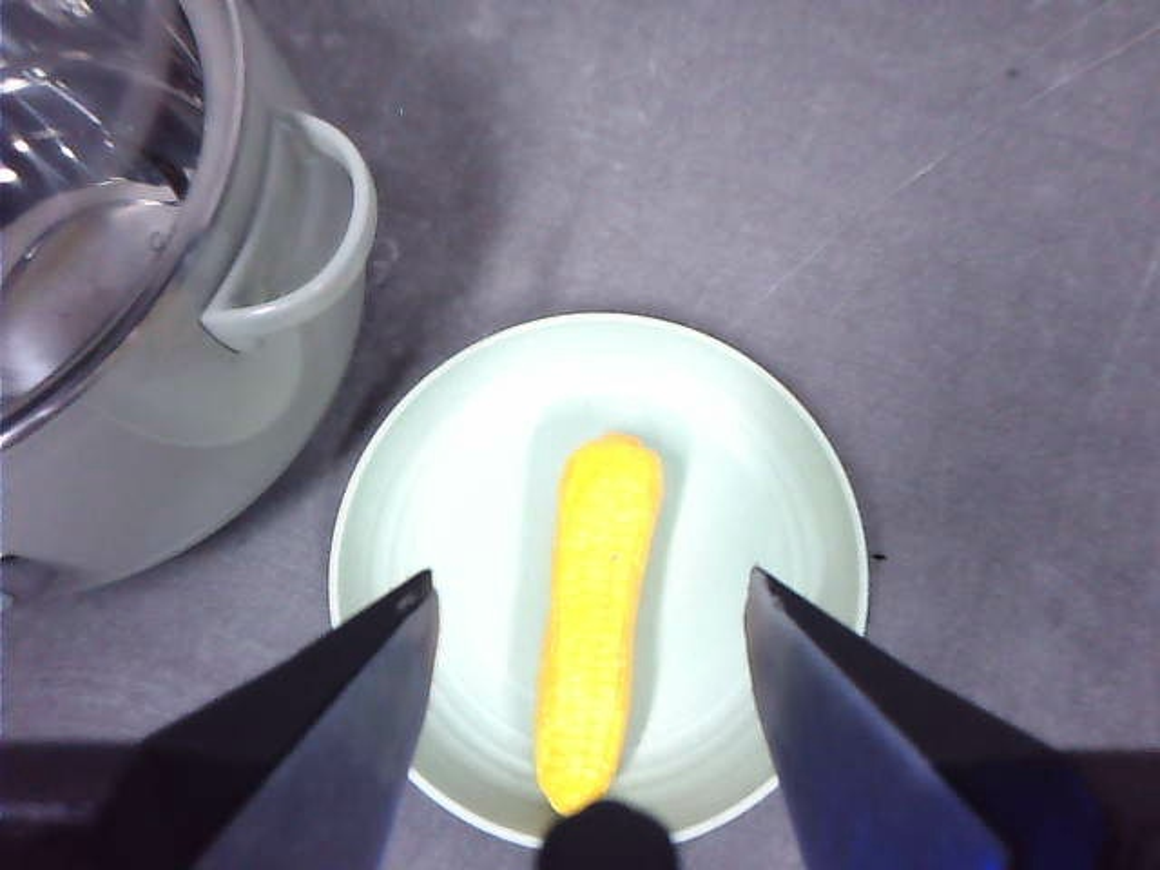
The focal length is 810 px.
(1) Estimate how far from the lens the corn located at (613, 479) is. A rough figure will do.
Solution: 29 cm.
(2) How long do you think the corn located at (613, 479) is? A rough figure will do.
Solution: 13 cm.
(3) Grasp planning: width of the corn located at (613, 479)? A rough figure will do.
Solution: 3 cm.
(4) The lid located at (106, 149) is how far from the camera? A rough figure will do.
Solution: 33 cm.
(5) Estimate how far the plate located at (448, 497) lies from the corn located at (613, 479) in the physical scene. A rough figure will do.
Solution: 7 cm.
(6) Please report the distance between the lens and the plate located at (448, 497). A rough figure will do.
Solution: 33 cm.
